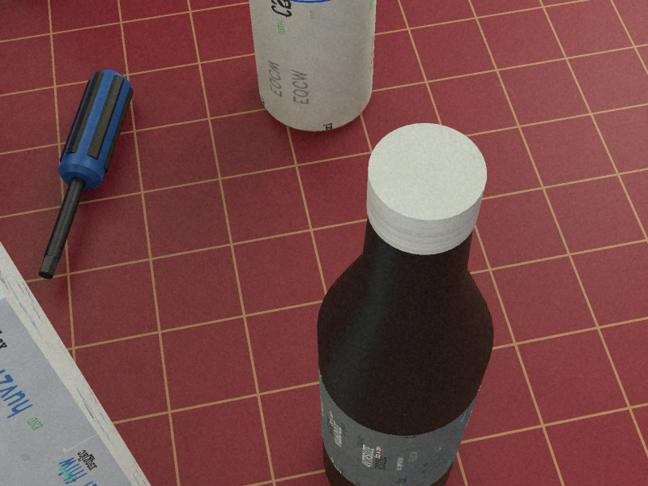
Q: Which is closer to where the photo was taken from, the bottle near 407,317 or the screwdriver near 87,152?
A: It's the bottle.
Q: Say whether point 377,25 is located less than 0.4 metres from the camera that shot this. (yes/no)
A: no
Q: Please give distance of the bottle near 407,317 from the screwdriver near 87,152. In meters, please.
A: Roughly 0.279 metres in a straight line.
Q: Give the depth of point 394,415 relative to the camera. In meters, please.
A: Around 0.302 metres.
